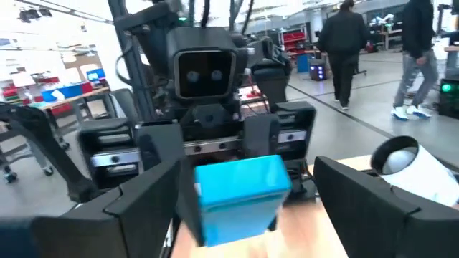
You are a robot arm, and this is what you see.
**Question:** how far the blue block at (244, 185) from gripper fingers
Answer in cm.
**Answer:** 2 cm

